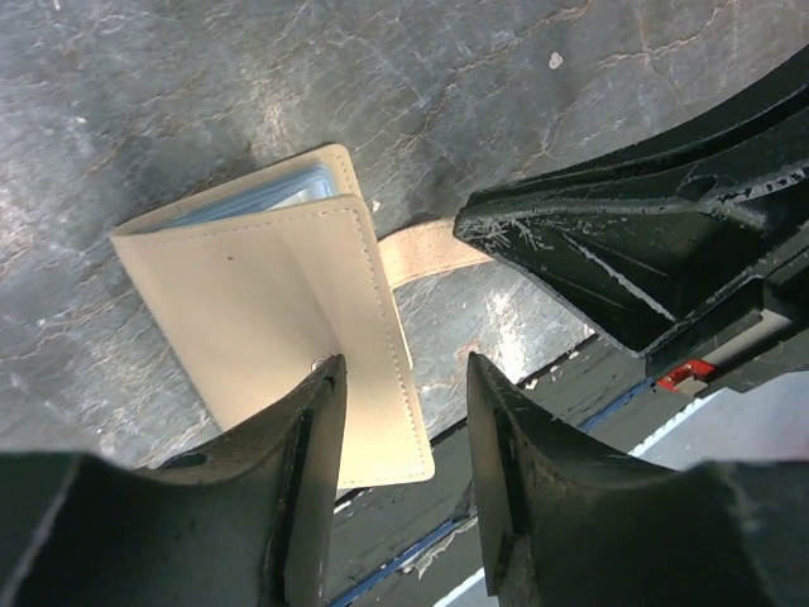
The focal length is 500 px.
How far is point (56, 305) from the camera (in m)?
0.148
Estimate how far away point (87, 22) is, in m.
0.128
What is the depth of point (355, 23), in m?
0.161
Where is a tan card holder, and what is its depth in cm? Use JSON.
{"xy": [271, 318], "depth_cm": 14.7}
